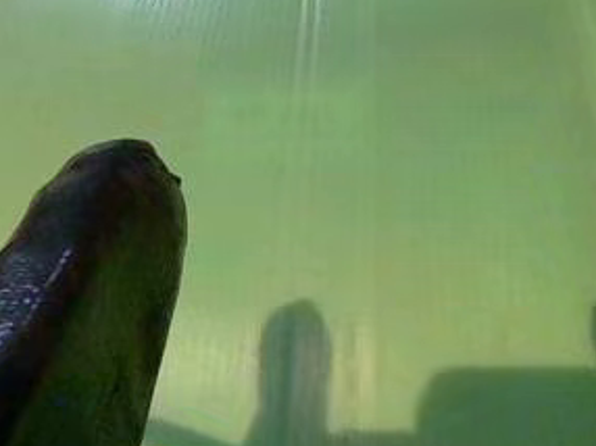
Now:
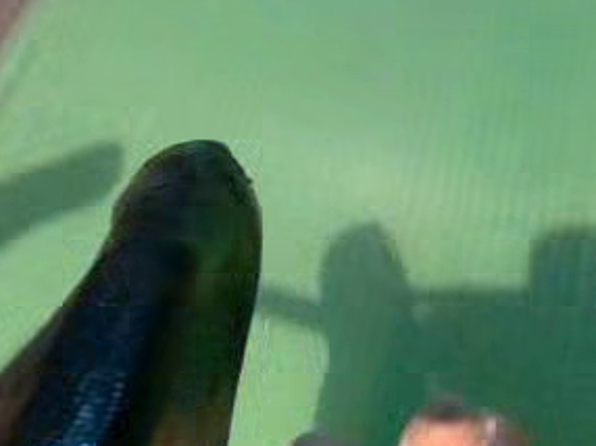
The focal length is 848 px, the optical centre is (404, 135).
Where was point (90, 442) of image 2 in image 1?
on the gripper
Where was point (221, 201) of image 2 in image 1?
on the gripper
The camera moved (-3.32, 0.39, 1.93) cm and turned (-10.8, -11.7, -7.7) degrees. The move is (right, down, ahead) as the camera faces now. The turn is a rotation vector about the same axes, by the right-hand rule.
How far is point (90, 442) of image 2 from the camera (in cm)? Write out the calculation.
In image 1: it moves with the camera, so can't triangulate
Depth ≈ 5.8 cm
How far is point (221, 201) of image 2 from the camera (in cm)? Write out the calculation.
In image 1: it moves with the camera, so can't triangulate
Depth ≈ 8.8 cm
